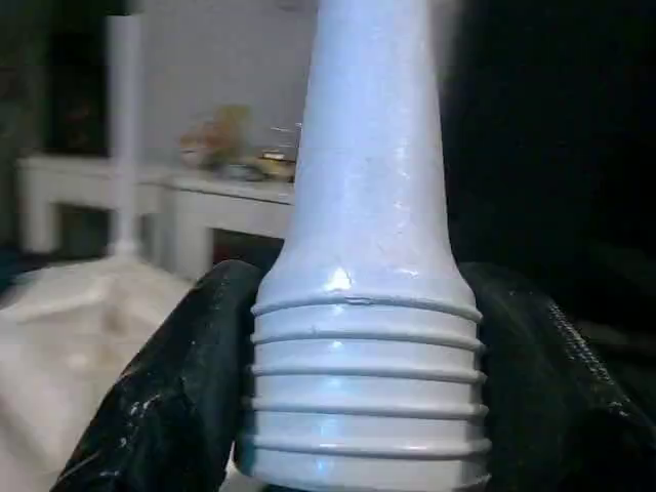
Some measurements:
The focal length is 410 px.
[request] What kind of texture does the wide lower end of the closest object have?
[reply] Raised horizontal ridges
[request] I'd like the distance from the camera to the leg near 365,308. I need it in centimetres.
[reply] From where the picture was taken, the leg near 365,308 is about 7.2 centimeters away.
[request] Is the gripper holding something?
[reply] Yes, it has a white object between its black fingers.
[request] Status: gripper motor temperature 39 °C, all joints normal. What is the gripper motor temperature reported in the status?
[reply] 39 °C
[request] Next, the distance between the spot at 367,371 and the leg near 365,308. I need it in centimetres.
[reply] Measured in 3D, the distance from the spot at 367,371 to the leg near 365,308 is 1.1 centimeters.
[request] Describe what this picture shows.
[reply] A black gripper holds a white tapered piece with a ridged end, with a blurry room and white furniture in the background.
